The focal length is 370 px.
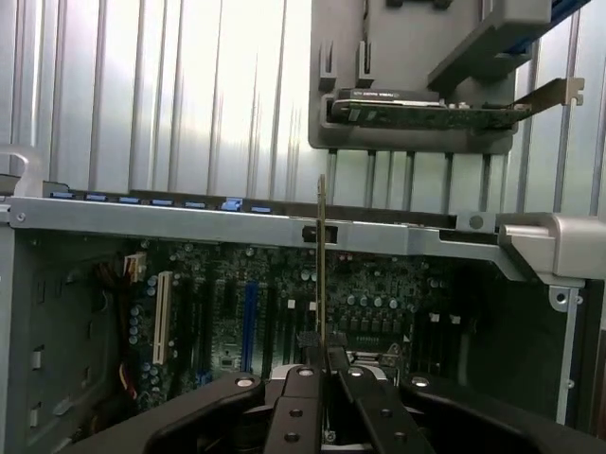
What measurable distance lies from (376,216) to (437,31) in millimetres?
194

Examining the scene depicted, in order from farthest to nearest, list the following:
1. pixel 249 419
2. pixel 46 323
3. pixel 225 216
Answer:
1. pixel 46 323
2. pixel 225 216
3. pixel 249 419

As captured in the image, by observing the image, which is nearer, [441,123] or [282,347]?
[441,123]

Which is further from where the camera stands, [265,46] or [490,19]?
[265,46]

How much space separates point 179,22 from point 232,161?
0.15 meters

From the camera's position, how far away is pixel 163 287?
1.142ft

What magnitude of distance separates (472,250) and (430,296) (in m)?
0.15

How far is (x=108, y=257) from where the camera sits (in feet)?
1.06

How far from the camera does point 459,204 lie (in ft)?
1.25

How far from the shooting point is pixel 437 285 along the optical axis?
359 mm

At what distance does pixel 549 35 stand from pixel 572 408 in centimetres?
36.0

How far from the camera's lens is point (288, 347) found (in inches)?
14.24

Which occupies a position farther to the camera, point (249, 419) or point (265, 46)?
point (265, 46)

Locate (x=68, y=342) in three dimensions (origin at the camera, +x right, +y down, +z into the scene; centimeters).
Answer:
(-17.2, 8.2, 27.2)

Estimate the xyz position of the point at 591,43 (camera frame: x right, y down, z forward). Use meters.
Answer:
(0.299, -0.195, 0.381)

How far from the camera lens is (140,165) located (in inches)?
14.52

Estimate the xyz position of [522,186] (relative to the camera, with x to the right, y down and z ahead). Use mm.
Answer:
(228, -47, 383)

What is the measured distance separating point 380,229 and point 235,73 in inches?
9.82

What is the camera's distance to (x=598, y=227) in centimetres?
21.7

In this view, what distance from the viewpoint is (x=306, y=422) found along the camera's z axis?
0.08 metres

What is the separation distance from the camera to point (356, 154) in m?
0.38

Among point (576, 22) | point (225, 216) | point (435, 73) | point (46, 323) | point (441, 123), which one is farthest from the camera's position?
point (576, 22)

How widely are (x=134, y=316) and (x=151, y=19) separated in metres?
0.29
